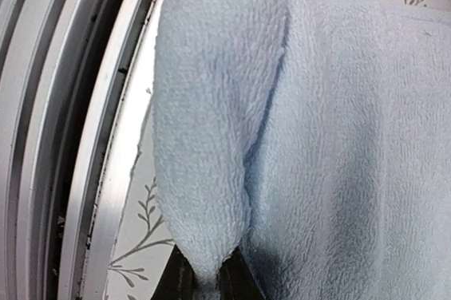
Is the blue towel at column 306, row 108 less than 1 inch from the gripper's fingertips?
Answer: no
